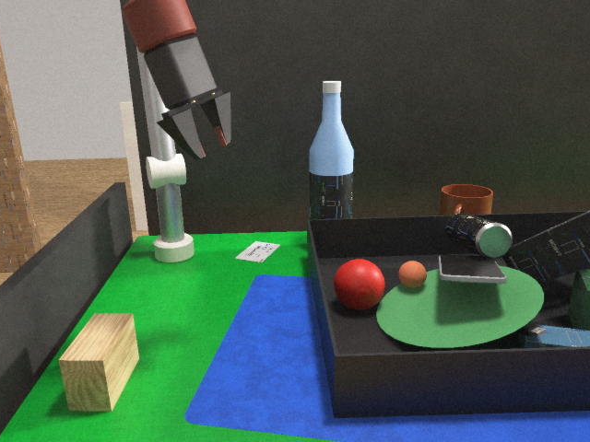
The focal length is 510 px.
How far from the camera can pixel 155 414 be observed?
52.9 centimetres

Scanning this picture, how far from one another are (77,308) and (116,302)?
56 millimetres

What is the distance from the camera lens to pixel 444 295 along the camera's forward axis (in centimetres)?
72.5

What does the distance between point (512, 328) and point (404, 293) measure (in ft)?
0.591

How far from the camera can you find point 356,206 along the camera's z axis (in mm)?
1145

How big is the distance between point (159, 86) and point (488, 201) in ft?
2.120

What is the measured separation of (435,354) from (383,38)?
2.377ft

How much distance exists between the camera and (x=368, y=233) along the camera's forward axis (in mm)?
883

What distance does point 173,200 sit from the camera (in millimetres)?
867

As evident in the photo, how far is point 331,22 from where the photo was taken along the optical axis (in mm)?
1011

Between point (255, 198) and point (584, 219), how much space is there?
0.676m

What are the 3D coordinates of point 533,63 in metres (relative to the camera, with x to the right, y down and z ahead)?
(0.486, -0.323, 1.054)

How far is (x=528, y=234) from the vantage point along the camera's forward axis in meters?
0.898

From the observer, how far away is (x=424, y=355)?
0.502 meters

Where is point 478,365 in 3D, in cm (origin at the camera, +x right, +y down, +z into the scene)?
(18.2, 14.3, 50.8)

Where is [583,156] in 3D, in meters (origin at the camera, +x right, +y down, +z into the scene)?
(0.625, -0.141, 1.125)

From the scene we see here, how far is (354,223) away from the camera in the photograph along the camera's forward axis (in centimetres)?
87.6

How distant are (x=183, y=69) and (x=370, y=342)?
39.7 centimetres

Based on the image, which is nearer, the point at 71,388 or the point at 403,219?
the point at 71,388
